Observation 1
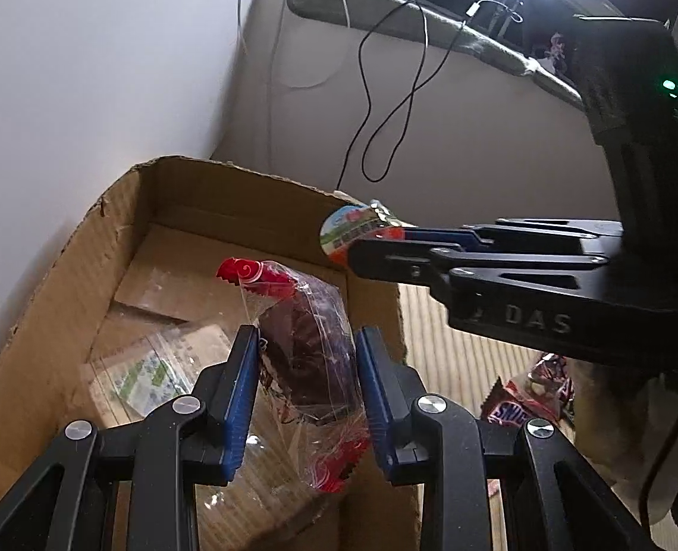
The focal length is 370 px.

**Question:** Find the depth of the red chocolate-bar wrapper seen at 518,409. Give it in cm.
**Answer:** It's about 22.4 centimeters away.

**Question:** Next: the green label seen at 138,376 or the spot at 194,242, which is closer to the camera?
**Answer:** Going with the green label seen at 138,376.

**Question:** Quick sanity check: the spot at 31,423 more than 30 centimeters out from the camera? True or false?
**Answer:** false

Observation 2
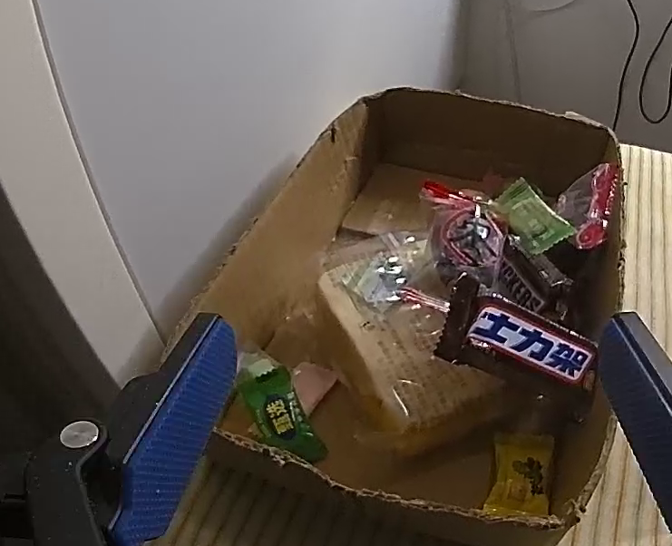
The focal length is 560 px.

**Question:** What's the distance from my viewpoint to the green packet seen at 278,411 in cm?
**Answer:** 24.2 centimeters.

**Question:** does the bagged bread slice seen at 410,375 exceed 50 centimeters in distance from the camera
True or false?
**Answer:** false

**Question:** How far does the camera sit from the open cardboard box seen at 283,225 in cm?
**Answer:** It's roughly 28.8 centimeters from the lens.

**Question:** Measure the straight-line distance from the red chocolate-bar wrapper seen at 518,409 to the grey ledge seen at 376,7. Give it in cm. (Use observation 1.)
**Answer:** Somewhere around 54.8 centimeters.

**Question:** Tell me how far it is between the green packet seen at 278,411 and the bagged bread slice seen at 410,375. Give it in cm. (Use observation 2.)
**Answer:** Straight line: 6.1 centimeters.

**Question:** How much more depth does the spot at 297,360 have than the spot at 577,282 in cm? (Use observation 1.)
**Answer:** 2.6 centimeters more distance.

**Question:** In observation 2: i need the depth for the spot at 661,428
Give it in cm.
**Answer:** Somewhere near 7.7 centimeters.

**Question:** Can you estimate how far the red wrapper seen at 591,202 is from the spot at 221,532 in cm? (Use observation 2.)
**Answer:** Close to 23.4 centimeters.

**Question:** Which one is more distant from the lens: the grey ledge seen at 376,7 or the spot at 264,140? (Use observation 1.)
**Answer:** The spot at 264,140, I'd say.

